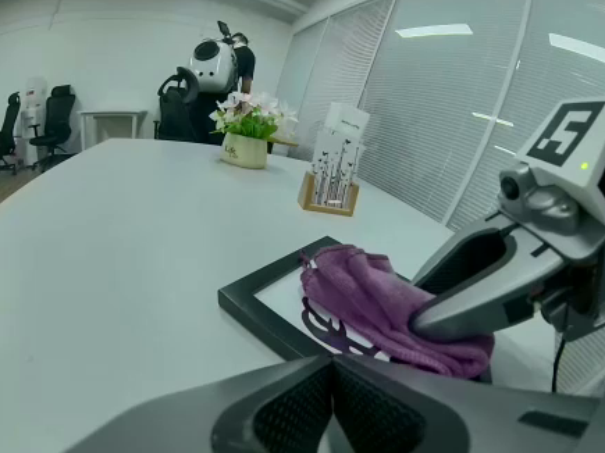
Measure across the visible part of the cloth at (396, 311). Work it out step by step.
Actual size ≈ 5.1 cm
Opposite edges: (374, 346), (414, 285)
Apparent size = sqrt((414 - 374)^2 + (346 - 285)^2) = 73 px
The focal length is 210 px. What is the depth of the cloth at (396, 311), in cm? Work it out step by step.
Depth = focal length * actual size / apparent size = 210 * 5.1 / 73 = 14.7 cm
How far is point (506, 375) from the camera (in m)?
0.14
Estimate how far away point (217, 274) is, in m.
0.16
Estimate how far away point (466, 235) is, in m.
0.16
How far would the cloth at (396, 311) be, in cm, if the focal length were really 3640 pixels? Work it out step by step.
Depth = focal length * actual size / apparent size = 3640 * 5.1 / 73 = 254.3 cm
